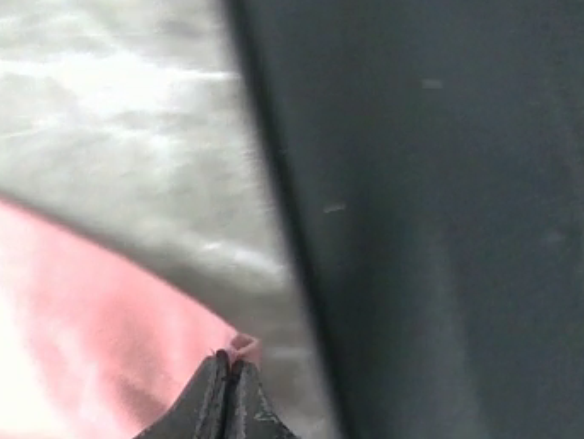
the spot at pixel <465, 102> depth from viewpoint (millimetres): 159
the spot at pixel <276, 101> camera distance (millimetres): 172
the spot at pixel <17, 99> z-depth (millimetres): 193
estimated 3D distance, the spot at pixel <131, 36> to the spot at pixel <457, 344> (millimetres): 117
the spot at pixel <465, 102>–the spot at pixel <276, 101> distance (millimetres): 46
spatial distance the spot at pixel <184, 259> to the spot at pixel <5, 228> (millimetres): 55
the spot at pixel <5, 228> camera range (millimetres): 188
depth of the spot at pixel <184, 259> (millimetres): 177
